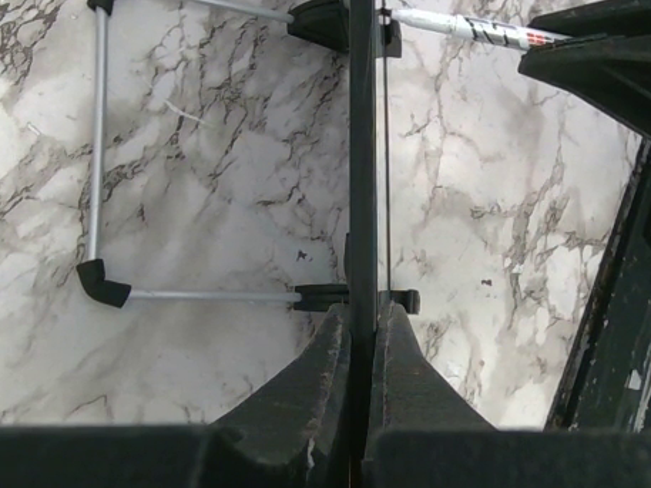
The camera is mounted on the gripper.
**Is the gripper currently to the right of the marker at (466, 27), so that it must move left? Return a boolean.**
False

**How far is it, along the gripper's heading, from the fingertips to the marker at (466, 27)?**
6.7 in.

